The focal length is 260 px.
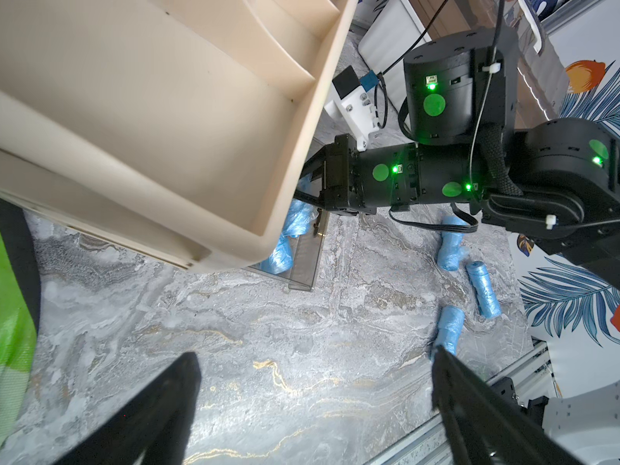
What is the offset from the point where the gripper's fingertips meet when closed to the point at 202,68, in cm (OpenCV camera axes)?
(-6.7, -13.8, 5.6)

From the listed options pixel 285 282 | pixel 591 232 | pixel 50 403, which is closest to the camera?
pixel 591 232

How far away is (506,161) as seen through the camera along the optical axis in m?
0.193

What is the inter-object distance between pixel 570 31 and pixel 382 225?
2.179 feet

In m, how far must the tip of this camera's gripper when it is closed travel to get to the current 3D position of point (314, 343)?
0.304

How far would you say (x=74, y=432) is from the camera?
0.858ft

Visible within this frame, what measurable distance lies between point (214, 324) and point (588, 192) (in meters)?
0.368

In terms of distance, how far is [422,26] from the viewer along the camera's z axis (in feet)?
1.340

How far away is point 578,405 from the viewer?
39.2 cm

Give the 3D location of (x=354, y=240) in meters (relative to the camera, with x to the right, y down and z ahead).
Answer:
(0.076, 0.012, 0.441)

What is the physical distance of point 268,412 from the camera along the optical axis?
344 mm

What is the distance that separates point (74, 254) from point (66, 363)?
98mm

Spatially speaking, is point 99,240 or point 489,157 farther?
point 99,240

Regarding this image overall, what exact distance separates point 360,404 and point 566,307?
2.081 feet

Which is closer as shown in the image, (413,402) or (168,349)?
(168,349)

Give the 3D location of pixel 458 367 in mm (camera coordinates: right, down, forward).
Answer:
(50, 43, 88)

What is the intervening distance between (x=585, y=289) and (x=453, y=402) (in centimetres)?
82.2

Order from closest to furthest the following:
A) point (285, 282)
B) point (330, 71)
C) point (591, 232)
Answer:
point (330, 71) < point (591, 232) < point (285, 282)

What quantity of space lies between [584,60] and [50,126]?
93.6 centimetres

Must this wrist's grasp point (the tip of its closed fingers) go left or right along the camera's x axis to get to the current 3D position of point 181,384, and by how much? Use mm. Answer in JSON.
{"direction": "left", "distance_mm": 45}

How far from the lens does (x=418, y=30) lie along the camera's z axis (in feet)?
1.361

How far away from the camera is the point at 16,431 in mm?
244

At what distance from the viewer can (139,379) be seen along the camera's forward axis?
0.288 meters

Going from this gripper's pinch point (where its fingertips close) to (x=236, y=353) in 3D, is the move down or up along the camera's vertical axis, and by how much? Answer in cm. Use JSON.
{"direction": "down", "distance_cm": 9.5}

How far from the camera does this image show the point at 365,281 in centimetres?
44.1

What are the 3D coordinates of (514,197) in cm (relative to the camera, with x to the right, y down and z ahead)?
(15.6, -2.5, 19.2)

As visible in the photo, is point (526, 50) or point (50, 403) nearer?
point (50, 403)
